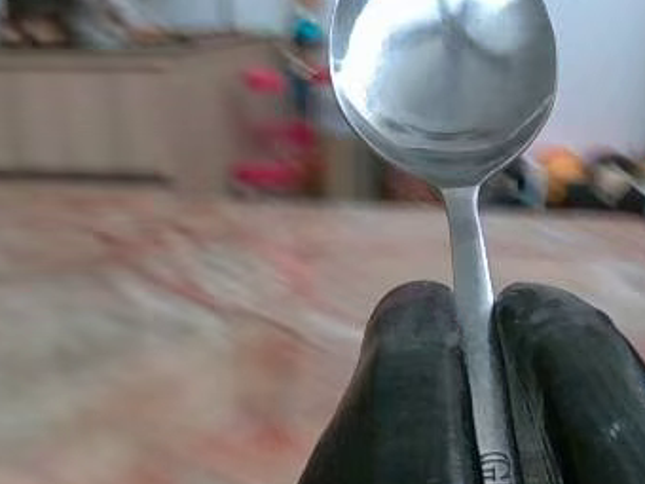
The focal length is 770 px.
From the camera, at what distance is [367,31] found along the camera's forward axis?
127 mm

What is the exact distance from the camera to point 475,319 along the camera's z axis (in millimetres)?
95

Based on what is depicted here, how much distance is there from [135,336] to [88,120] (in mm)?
519

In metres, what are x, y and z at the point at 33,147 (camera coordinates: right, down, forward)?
(-0.374, -0.123, 1.041)

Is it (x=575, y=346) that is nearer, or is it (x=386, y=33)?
(x=575, y=346)

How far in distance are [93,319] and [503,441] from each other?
567 millimetres

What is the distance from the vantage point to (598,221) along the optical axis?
0.863 meters

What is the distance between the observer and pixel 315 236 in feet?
2.692

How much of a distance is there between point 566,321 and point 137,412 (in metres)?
0.426

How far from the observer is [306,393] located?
0.487 meters

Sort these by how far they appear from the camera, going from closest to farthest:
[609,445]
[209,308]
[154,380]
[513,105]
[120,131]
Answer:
[609,445]
[513,105]
[154,380]
[209,308]
[120,131]

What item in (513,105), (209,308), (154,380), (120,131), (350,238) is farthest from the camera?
(120,131)

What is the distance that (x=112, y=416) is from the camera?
1.532 ft

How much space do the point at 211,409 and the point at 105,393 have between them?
72mm

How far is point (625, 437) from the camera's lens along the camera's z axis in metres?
0.062

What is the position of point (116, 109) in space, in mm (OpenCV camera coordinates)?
(-257, -167, 1000)

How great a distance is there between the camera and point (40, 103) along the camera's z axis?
1.018 metres

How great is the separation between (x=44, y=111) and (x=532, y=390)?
3.393 feet

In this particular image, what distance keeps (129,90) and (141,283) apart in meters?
0.374

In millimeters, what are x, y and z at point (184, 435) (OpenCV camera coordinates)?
(-78, 111, 446)

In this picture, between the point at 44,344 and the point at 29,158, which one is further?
the point at 29,158

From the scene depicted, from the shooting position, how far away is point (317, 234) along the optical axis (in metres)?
0.827

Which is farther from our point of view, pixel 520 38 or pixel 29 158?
pixel 29 158
